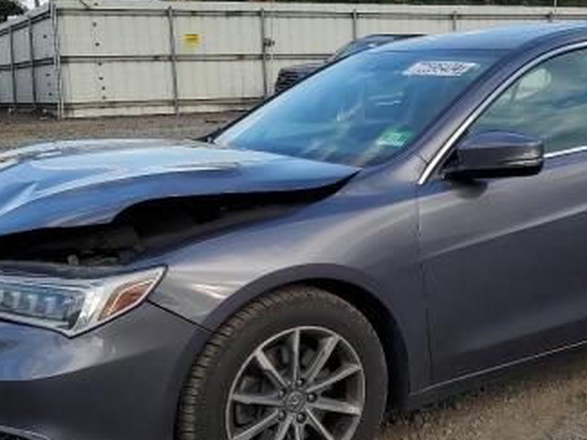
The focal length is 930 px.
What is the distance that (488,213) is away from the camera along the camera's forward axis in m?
3.31

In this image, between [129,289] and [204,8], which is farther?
[204,8]

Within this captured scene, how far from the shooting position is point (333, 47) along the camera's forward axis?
24241 millimetres

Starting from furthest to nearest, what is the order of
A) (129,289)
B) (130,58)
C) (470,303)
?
(130,58), (470,303), (129,289)

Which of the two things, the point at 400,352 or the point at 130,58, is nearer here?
the point at 400,352

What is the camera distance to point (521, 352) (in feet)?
11.3

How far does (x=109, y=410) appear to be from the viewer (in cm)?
273

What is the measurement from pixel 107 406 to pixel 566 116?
2126mm

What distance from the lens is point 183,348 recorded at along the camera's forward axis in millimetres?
2788

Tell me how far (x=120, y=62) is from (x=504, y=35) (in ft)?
63.7

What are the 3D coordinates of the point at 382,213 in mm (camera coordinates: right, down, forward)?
(300, -22, 3143)

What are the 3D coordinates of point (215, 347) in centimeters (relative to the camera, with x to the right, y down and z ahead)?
(-23, 39, 285)

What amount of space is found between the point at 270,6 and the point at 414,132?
20.7m

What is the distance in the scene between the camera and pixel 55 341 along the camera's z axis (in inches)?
107

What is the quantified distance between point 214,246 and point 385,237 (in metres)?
0.60

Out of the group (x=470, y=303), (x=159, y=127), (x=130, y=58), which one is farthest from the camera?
(x=130, y=58)

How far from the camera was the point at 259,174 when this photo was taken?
3.18m

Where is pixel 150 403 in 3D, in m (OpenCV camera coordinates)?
(-0.42, 0.54, 2.77)

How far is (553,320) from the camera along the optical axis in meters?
3.50

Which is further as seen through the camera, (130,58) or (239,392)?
(130,58)

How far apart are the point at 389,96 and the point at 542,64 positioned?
64 centimetres

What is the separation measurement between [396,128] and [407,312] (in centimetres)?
78

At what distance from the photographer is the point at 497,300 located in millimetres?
3343
